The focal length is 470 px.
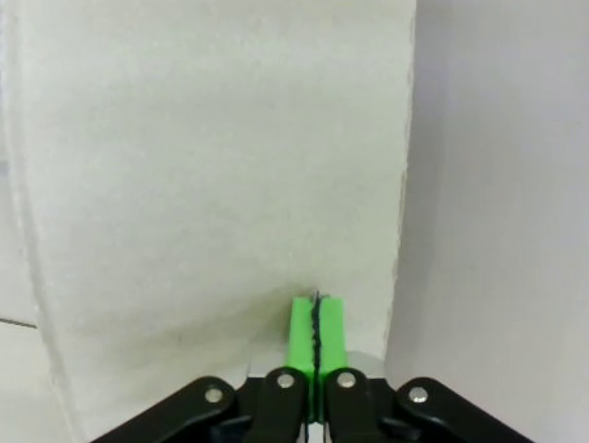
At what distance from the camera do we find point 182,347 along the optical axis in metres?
0.139

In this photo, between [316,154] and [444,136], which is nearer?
[316,154]

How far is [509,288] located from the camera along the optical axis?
0.725ft

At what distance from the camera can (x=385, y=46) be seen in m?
0.119

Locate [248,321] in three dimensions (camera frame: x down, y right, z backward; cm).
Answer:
(3.1, -1.4, -14.0)

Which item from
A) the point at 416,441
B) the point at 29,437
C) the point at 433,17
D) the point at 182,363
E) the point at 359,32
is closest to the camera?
the point at 416,441

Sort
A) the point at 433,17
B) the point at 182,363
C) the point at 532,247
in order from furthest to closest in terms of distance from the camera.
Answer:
1. the point at 532,247
2. the point at 433,17
3. the point at 182,363

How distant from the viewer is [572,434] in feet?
0.851

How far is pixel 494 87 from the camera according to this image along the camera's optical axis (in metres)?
0.188

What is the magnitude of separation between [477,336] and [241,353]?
5.67 inches

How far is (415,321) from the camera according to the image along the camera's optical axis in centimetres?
22.8

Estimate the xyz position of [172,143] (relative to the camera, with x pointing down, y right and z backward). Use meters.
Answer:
(-0.020, -0.032, -0.118)

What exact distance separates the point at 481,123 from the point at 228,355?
0.470ft

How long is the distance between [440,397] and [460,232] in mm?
127

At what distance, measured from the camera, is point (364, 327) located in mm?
150

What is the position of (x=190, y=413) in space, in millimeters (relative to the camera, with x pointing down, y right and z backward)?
(42, -22, -94)

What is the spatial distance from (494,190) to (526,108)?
41 millimetres

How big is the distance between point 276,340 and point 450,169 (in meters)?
0.112

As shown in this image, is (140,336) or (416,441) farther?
(140,336)

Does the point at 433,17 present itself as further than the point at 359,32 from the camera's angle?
Yes

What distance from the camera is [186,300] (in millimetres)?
134

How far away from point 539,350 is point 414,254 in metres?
0.103

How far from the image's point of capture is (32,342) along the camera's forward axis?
240 millimetres
